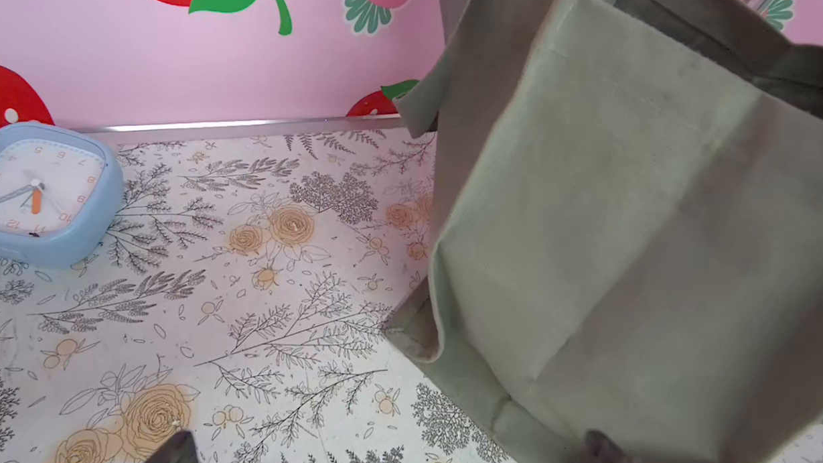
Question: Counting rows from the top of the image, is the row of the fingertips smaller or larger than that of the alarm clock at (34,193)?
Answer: The row number is larger for the fingertips.

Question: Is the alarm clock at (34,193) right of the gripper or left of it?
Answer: Left.

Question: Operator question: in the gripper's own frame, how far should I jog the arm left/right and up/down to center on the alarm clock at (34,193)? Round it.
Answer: Go 26 cm left and 6 cm down.

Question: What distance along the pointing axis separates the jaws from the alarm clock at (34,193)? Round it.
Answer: About 22 cm along the axis.

